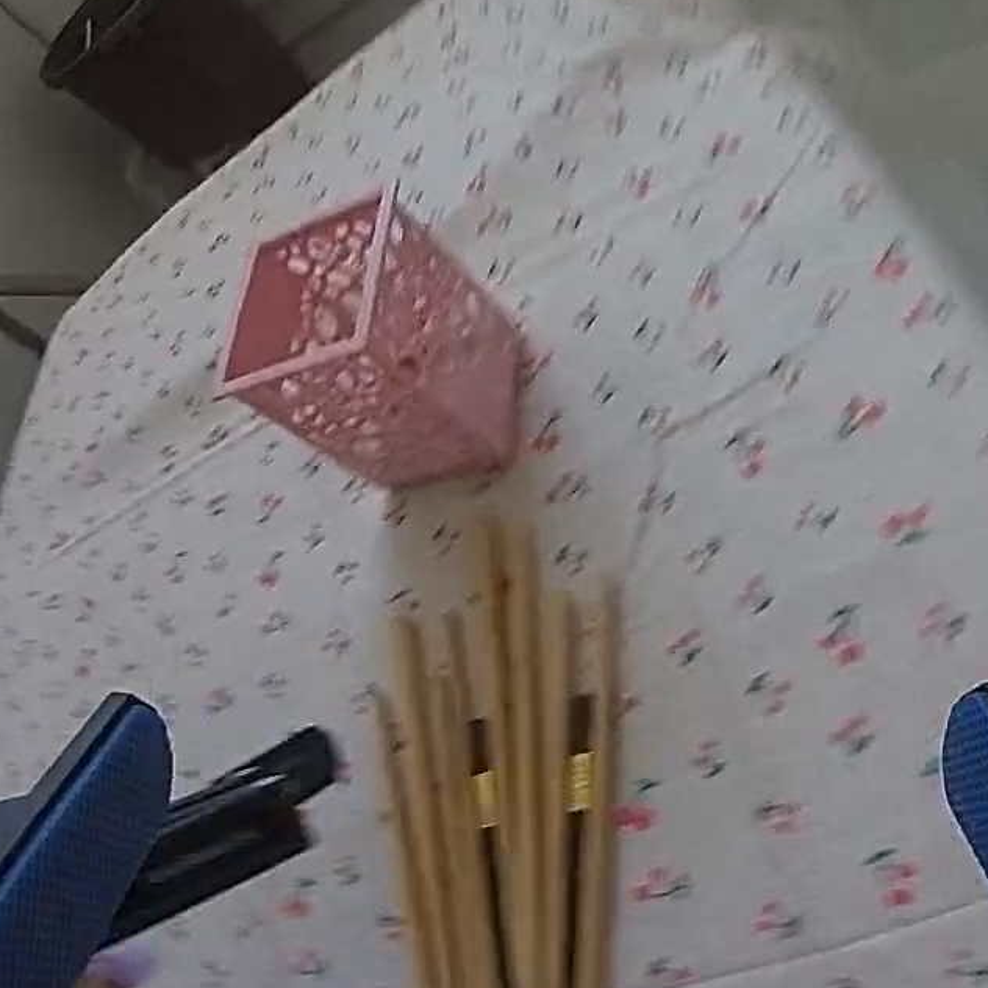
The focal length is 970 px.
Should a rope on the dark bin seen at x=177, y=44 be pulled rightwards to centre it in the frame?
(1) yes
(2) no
1
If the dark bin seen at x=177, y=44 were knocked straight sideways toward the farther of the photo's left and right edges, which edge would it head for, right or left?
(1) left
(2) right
2
